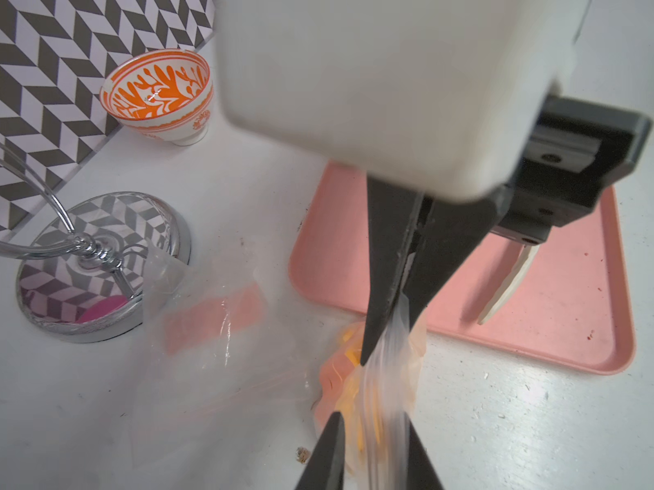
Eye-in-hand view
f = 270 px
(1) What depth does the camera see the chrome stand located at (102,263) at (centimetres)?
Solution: About 28.8 centimetres
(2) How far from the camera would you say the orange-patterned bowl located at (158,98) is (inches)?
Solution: About 15.0 inches
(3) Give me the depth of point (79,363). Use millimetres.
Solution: About 272 millimetres
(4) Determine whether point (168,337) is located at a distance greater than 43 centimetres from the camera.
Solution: No
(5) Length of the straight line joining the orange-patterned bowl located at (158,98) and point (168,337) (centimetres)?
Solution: About 28.7 centimetres
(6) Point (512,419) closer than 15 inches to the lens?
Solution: Yes
